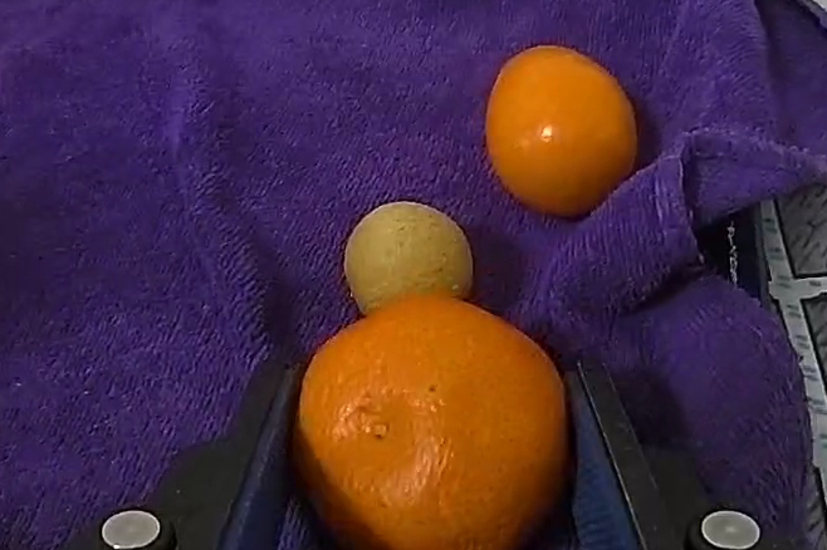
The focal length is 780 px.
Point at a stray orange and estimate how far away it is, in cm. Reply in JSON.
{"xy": [432, 428], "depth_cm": 9.5}
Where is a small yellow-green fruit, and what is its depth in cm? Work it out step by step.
Location: (405, 246)
Endpoints: (344, 263), (467, 243)
Size in pixels = sqrt((467 - 344)^2 + (263 - 243)^2) = 125 px
True size: about 2.3 cm
Depth = focal length * true size / size in pixels = 780 * 2.3 / 125 = 14.4 cm
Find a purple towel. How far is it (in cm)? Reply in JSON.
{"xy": [104, 185], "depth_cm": 17.4}
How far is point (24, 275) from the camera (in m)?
0.157
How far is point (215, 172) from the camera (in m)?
0.176
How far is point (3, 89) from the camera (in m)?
0.200
